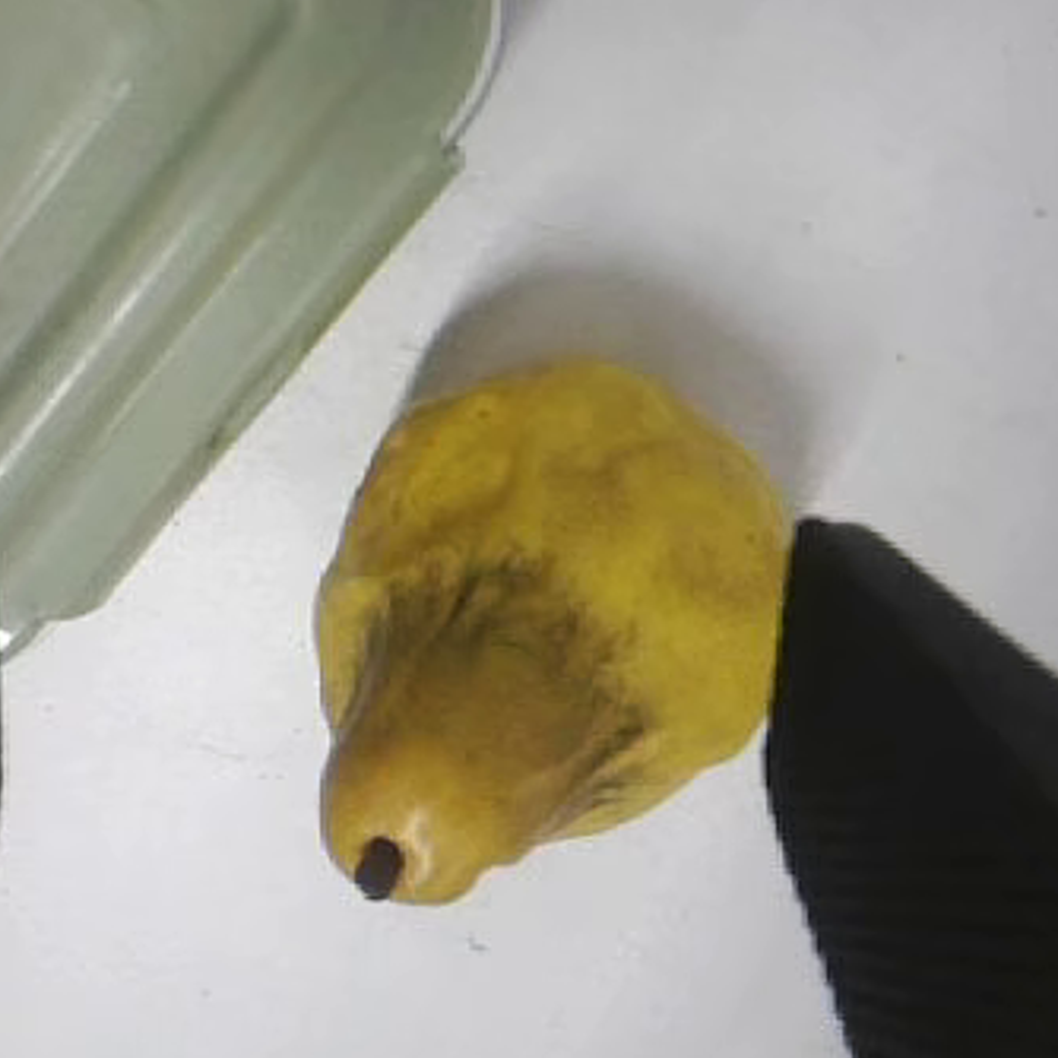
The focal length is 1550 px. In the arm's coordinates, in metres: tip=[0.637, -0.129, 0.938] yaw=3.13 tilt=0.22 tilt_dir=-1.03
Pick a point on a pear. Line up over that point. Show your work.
Pear: pixel (555, 622)
Spot straight below the gripper: (465, 265)
Gap right in the image ~ 0.015 m
Gap up in the image ~ -0.034 m
Image right, in the arm's axes = (cos(yaw), sin(yaw)) = (cos(3.13), sin(3.13)) = (-1.000, 0.012)
Image up, in the arm's axes = (-sin(yaw), cos(yaw)) = (-0.012, -1.000)
Move = gap right * image right + gap up * image up = 0.015 * (-1.000, 0.012) + (-0.034) * (-0.012, -1.000) = (-0.015, 0.034) m
Target = tip + move = (0.637, -0.129) + (-0.015, 0.034) = (0.622, -0.095) m
Length of the move = sqrt((-0.015)**2 + 0.034**2) = 0.037 m
Lined up before moving (within 0.02 m)? 0.037 >= 0.02, so no
